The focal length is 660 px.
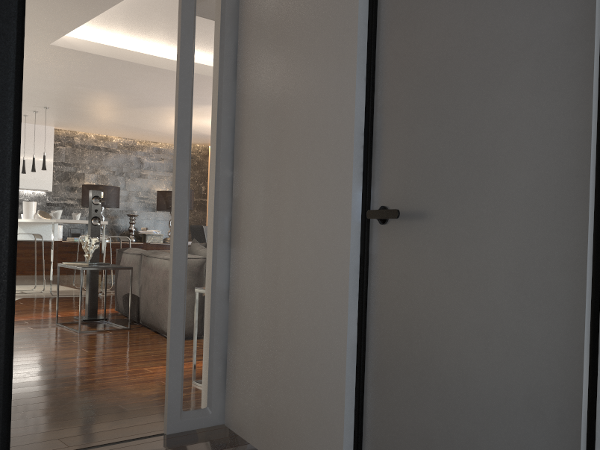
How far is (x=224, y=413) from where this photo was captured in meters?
3.10

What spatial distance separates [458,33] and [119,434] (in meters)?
2.21

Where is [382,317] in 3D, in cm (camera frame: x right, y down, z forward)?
(26, 29, 204)

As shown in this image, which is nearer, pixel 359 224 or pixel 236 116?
pixel 359 224

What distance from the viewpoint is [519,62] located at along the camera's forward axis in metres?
1.56

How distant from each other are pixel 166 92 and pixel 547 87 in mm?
6781

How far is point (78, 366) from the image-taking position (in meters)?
4.38

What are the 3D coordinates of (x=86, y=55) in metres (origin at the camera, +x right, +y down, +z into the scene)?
(-1.97, -1.57, 6.38)

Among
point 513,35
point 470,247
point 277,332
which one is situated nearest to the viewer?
point 513,35

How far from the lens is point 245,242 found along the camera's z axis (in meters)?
2.93

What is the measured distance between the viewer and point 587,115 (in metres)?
1.37

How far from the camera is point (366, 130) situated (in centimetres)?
214

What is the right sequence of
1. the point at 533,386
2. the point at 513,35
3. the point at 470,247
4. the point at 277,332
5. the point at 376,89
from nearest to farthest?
the point at 533,386 < the point at 513,35 < the point at 470,247 < the point at 376,89 < the point at 277,332

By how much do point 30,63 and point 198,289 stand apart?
4741mm

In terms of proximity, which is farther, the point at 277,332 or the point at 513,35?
the point at 277,332

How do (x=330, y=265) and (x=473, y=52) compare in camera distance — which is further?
(x=330, y=265)

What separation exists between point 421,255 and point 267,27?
4.58 feet

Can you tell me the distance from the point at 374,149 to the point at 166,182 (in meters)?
10.7

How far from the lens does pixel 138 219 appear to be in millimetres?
12186

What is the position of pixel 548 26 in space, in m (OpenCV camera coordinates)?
(0.58, -0.46, 1.48)

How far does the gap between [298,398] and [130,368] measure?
224 centimetres

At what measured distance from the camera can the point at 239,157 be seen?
3.04 metres

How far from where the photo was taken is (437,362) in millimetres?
1786
